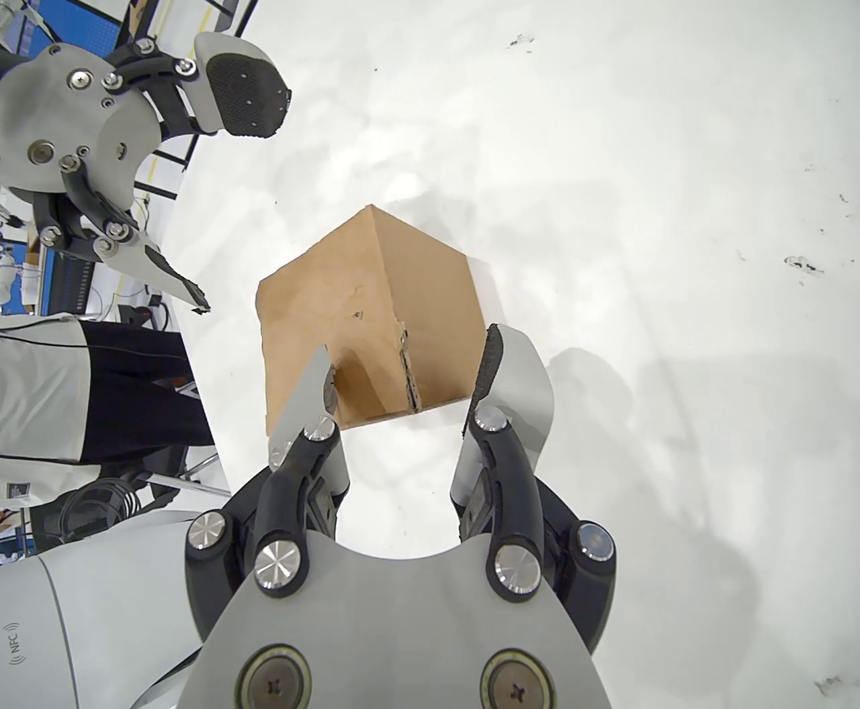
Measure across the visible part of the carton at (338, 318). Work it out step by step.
True size ≈ 11.6 cm
Edge pixels: (260, 325), (483, 307)
Apparent size = sqrt((483 - 260)^2 + (325 - 307)^2) = 224 px
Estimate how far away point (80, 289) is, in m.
2.36
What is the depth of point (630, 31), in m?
0.14
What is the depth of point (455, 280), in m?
0.16
